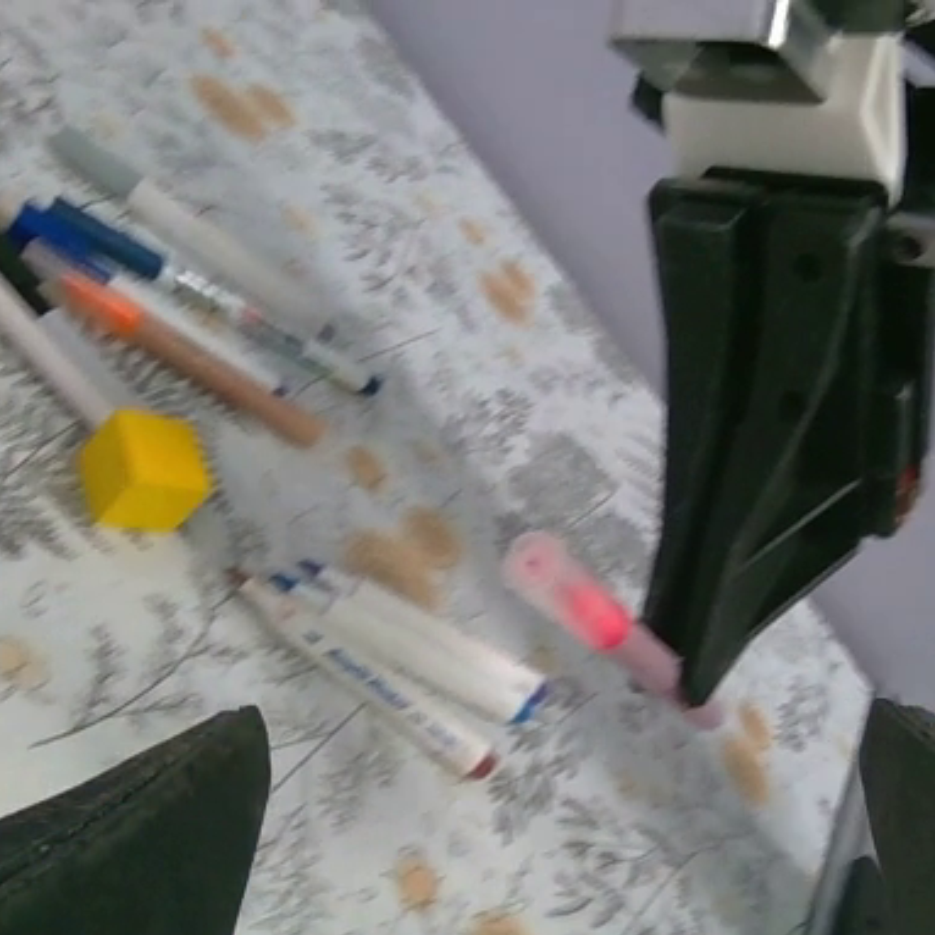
From the image, the width of the yellow cap at (137, 457) is estimated at 1.4 inches.
In camera coordinates, the yellow cap at (137, 457) has a depth of 11.7 inches.
The pink highlighter at (548, 579) is at a depth of 8.6 inches.
The pink highlighter at (548, 579) and the yellow cap at (137, 457) sit about 5.8 inches from each other.
